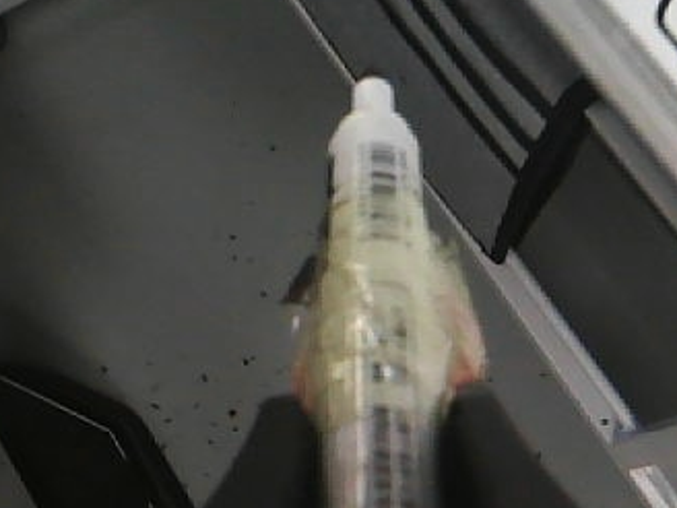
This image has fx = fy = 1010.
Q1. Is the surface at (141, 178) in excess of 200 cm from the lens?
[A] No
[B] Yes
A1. A

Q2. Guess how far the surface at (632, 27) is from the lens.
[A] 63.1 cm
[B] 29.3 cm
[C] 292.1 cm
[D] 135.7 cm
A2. B

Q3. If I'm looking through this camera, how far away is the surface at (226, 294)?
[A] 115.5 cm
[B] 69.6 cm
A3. A

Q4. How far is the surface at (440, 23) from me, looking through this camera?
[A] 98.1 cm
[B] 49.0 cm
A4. B

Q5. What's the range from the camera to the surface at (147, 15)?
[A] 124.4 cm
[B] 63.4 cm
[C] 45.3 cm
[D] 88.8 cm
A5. A

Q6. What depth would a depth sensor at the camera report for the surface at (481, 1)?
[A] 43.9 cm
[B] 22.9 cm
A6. A

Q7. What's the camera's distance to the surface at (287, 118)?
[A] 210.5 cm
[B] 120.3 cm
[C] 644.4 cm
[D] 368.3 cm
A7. B

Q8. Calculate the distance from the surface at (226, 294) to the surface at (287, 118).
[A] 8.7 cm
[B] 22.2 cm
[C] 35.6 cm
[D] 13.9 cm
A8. B

